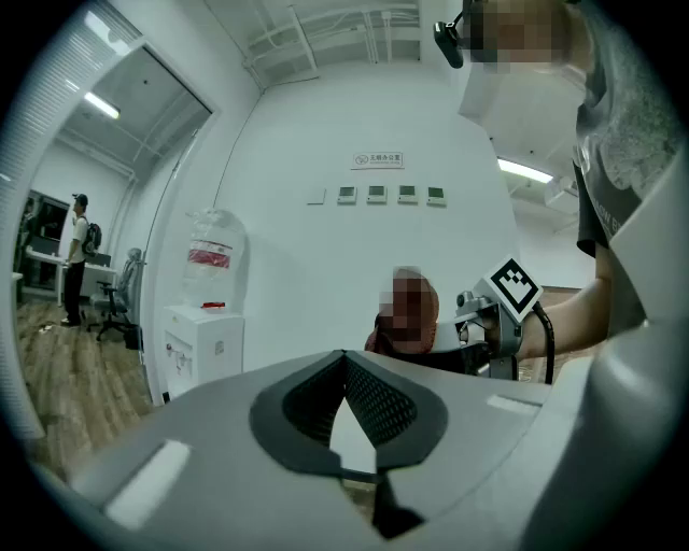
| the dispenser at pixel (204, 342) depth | 473 millimeters |
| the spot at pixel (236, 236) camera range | 655 millimeters |
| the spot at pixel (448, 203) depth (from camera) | 606 millimeters |
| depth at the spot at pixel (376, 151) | 705 millimeters |
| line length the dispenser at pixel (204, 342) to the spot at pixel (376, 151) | 1148 millimeters |
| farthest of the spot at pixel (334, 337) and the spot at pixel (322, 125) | the spot at pixel (322, 125) |
